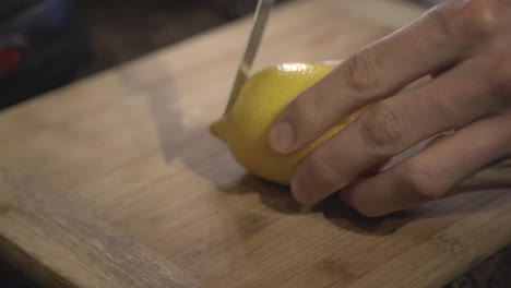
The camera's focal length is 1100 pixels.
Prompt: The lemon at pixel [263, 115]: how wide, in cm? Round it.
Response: Roughly 6 cm.

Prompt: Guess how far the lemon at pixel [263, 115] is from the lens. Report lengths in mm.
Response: Roughly 541 mm.

